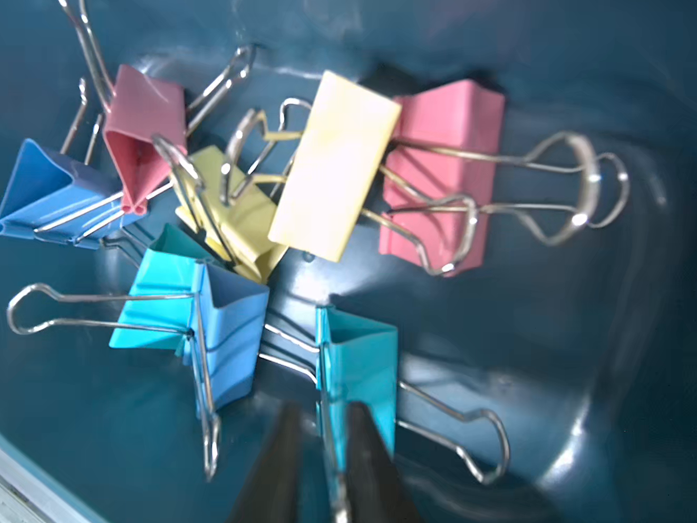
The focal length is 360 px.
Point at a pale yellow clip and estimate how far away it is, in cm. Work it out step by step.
Position in the image: (351, 119)
Edges: (295, 154), (371, 182)
Apparent size = √((371 - 295)² + (182 - 154)²) = 81 px
Actual size ≈ 2.5 cm
Depth = focal length · actual size / apparent size = 360 · 2.5 / 81 = 11.1 cm
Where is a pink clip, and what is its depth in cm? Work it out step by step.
Position in the image: (147, 104)
Edges: (127, 212), (159, 80)
Apparent size = √((159 - 127)² + (212 - 80)²) = 136 px
Actual size ≈ 5.1 cm
Depth = focal length · actual size / apparent size = 360 · 5.1 / 136 = 13.5 cm
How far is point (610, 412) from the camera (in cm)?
11.3
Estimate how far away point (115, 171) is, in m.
0.169
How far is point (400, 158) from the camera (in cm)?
11.6
